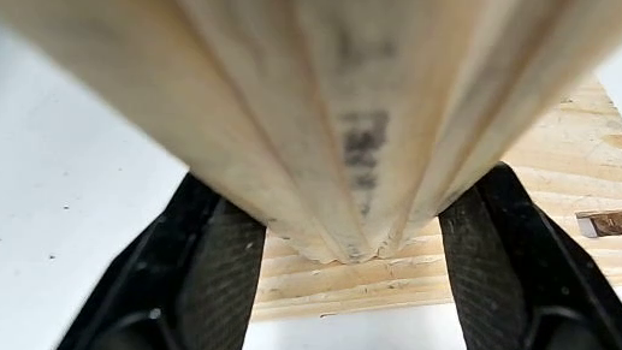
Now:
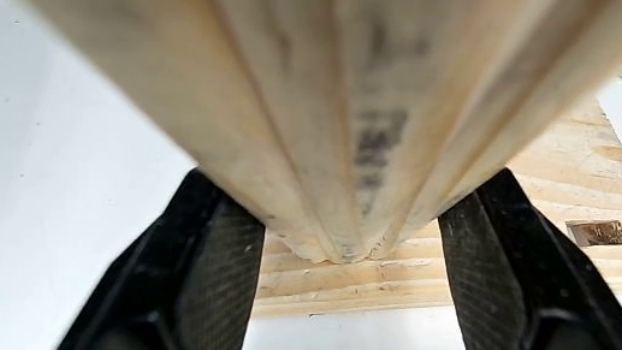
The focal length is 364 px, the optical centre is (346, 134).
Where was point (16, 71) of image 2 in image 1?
hidden
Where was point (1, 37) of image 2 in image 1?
hidden
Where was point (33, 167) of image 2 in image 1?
[122, 168]
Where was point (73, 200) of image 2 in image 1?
[158, 198]
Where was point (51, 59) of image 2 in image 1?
hidden
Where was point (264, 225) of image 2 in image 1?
on the gripper
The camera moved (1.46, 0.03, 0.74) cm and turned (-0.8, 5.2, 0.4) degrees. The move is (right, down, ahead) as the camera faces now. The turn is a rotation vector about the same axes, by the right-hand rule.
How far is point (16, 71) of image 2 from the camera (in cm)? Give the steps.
Same point in image 1: hidden, so can't triangulate
Estimated depth ≈ 20.0 cm
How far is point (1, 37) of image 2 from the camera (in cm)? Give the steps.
Same point in image 1: hidden, so can't triangulate
Estimated depth ≈ 20.9 cm
